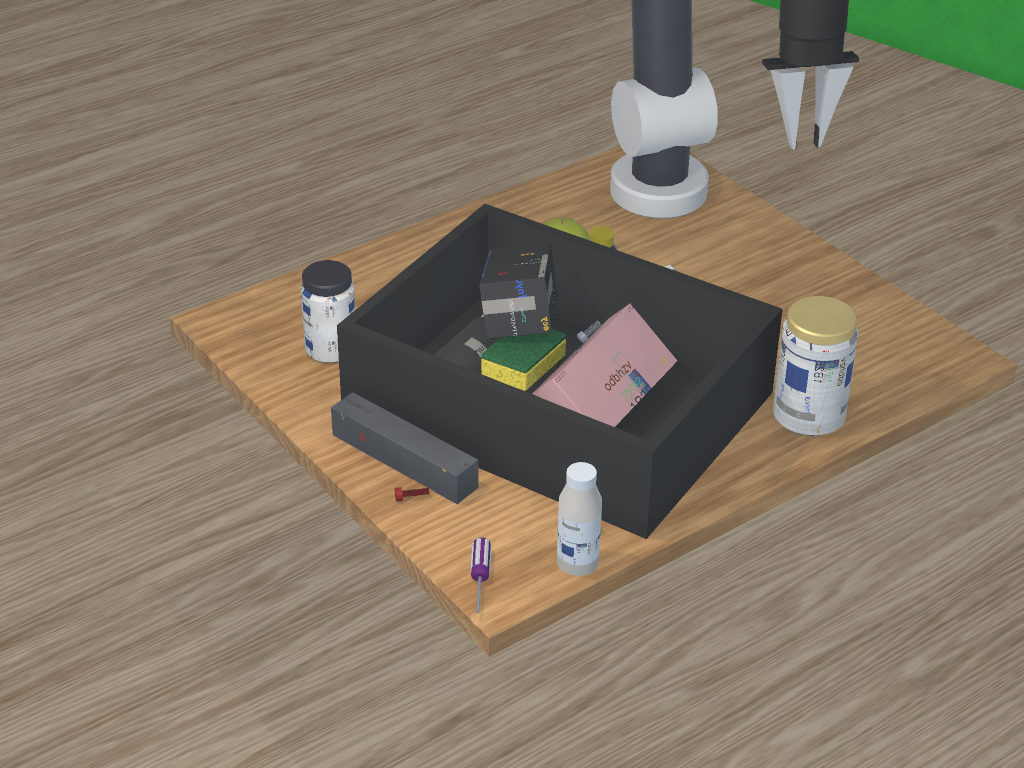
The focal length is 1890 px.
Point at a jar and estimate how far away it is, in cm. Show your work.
Location: (325, 307)
Edge pixels: (328, 260), (328, 362)
Size in pixels = 362 − 260 = 102 px
Actual size ≈ 12.1 cm
Depth = focal length × actual size / size in pixels = 1890 × 12.1 / 102 = 224.2 cm
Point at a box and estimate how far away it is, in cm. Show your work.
Location: (610, 369)
Edge pixels: (579, 347), (635, 404)
Size in pixels = √((635 − 579)² + (404 − 347)²) = 80 px
Actual size ≈ 9.0 cm
Depth = focal length × actual size / size in pixels = 1890 × 9.0 / 80 = 212.6 cm
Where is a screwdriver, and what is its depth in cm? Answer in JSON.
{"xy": [480, 563], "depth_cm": 194.2}
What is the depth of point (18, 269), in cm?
387.3
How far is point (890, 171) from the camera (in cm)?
420.9
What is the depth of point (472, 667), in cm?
300.7
